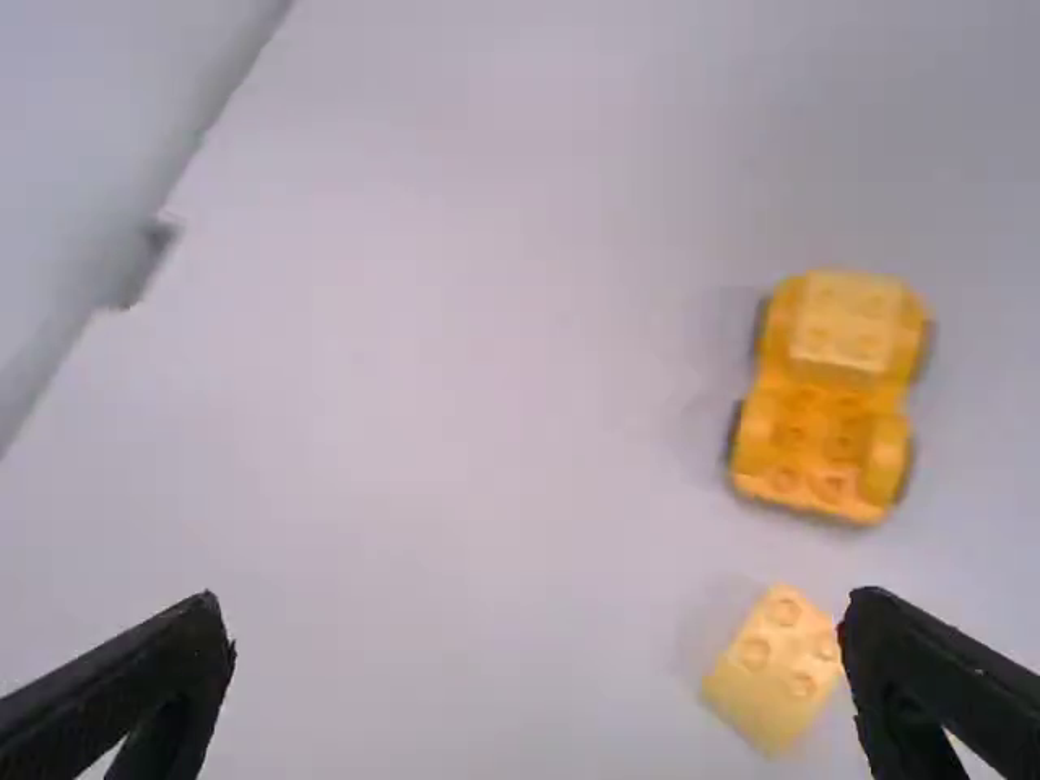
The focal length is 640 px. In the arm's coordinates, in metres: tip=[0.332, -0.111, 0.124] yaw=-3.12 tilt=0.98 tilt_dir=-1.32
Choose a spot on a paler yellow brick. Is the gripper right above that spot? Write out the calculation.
Paler yellow brick: pixel (845, 322)
Where the gripper would land: (678, 684)
Error right in the image ~ 0.078 m
Error up in the image ~ 0.116 m
Image right, in the arm's axes = (cos(yaw), sin(yaw)) = (cos(-3.12), sin(-3.12)) = (-1.000, -0.022)
Image up, in the arm's axes = (-sin(yaw), cos(yaw)) = (0.022, -1.000)
Move = error right * image right + error up * image up = 0.078 * (-1.000, -0.022) + 0.116 * (0.022, -1.000) = (-0.075, -0.118) m
Goal = tip + move = (0.332, -0.111) + (-0.075, -0.118) = (0.257, -0.229) m
Distance to move = sqrt((-0.075)**2 + (-0.118)**2) = 0.140 m
Lined up (within 0.02 m)? 0.140 >= 0.02, so no
